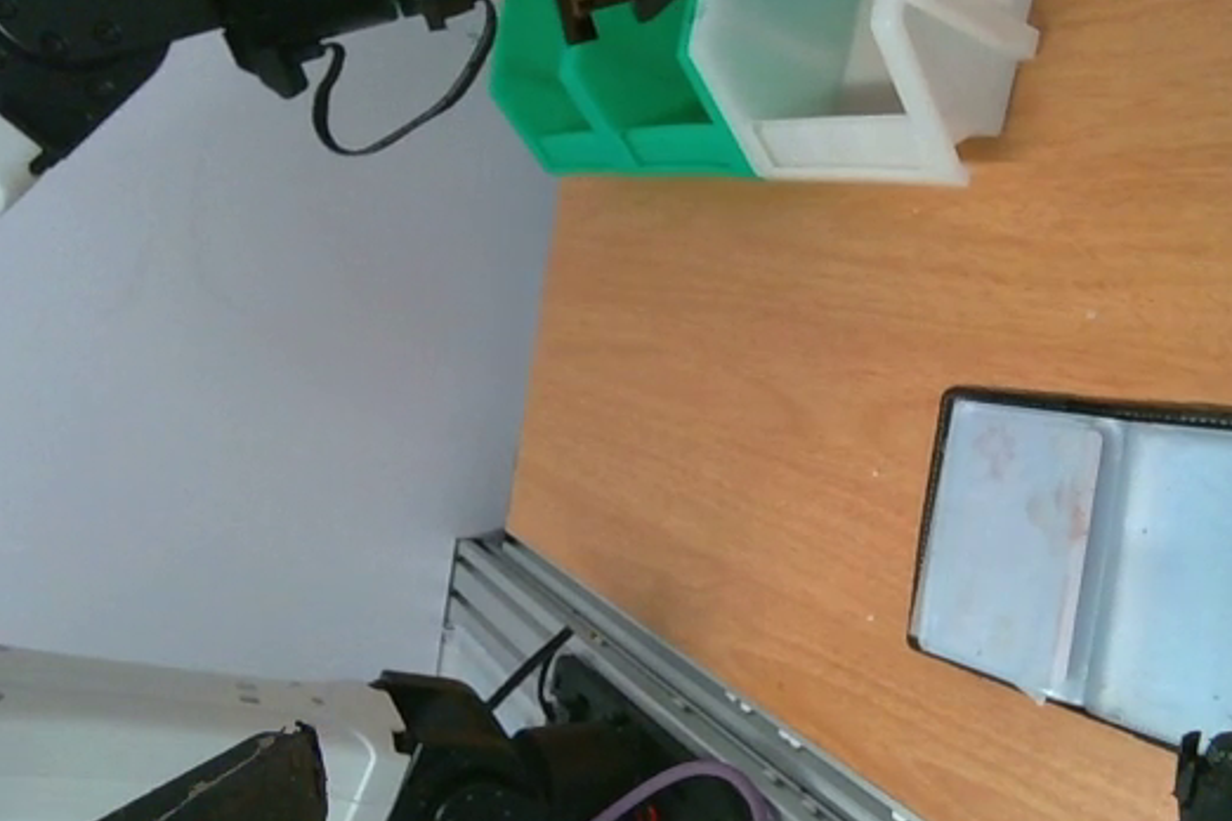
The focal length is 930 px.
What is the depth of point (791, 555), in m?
0.435
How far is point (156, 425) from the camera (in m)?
0.621
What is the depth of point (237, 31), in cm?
29.6
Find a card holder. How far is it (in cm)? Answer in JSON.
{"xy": [1157, 567], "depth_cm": 28.4}
